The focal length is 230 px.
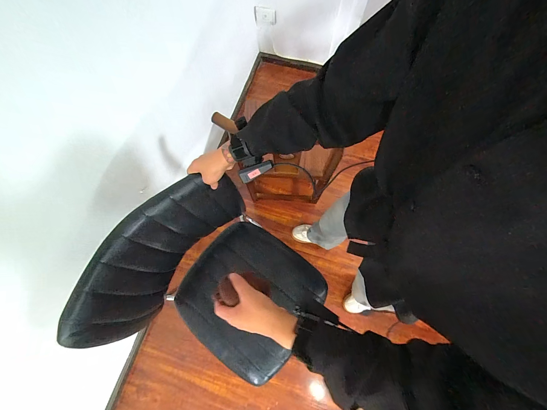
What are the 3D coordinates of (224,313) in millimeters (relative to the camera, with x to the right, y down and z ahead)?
(-78, 175, 376)

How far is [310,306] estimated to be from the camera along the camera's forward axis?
30.78 inches

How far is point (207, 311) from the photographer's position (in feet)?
2.557

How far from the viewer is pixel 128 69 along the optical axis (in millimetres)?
1360

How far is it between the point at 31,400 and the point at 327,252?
5.151 ft

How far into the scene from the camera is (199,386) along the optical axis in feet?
3.727

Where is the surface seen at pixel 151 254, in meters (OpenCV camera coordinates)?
(-0.299, 0.123, 0.577)

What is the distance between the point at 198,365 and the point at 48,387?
721 millimetres

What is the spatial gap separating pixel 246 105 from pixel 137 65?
657 millimetres

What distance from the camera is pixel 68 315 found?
0.457 meters

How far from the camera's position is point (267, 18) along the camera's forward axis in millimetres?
1471

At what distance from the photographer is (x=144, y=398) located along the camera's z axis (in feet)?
3.679

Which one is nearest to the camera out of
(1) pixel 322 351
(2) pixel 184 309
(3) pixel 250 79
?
(1) pixel 322 351

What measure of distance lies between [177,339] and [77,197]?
0.845m

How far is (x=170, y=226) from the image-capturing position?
1.860 ft

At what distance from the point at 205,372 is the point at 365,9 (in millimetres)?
1977

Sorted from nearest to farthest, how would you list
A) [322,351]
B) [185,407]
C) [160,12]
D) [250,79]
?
[322,351] < [160,12] < [185,407] < [250,79]

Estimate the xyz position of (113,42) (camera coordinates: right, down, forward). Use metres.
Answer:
(-0.770, -0.778, 1.129)

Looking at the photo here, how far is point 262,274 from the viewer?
32.81 inches

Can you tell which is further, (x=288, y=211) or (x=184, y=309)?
(x=288, y=211)

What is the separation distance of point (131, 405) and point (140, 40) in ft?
5.777

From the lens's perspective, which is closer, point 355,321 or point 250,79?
point 355,321

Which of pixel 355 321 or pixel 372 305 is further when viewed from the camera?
pixel 355 321
